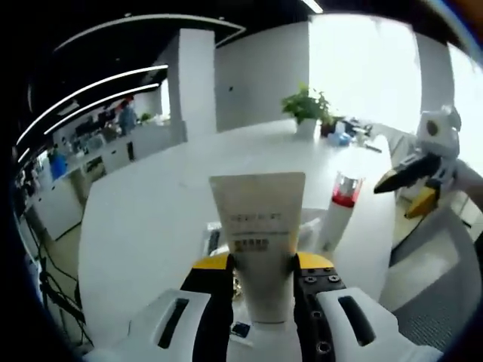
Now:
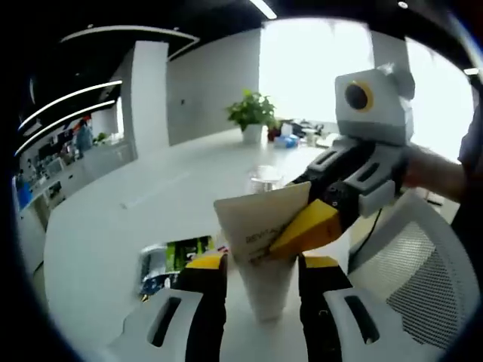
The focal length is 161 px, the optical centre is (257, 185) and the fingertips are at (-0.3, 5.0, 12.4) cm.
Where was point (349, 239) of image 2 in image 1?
[393, 236]
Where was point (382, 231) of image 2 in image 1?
[421, 232]
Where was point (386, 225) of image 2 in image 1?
[425, 228]
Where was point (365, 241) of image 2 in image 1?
[405, 238]
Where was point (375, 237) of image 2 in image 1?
[415, 236]
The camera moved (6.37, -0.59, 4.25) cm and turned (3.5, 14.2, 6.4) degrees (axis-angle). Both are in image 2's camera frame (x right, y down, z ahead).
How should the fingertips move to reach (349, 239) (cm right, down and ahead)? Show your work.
In image 1: (393, 236)
Lens distortion: too large to triangulate
Depth by eye ≈ 27.8 cm
Right of the camera ≈ 19.1 cm
Down from the camera ≈ 11.0 cm
Offset = (right, down, depth) − fingertips = (19.1, 11.0, 27.8) − (-0.3, 5.0, 12.4) = (19.4, 6.0, 15.4) cm
Would the fingertips close on that exact spot? no
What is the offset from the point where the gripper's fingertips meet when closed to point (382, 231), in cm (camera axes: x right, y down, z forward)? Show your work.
In image 1: (421, 232)
Lens distortion: too large to triangulate
Depth by eye ≈ 19.9 cm
Right of the camera ≈ 20.9 cm
Down from the camera ≈ 7.7 cm
Offset = (right, down, depth) − fingertips = (20.9, 7.7, 19.9) − (-0.3, 5.0, 12.4) = (21.2, 2.7, 7.5) cm
Would the fingertips close on that exact spot? no
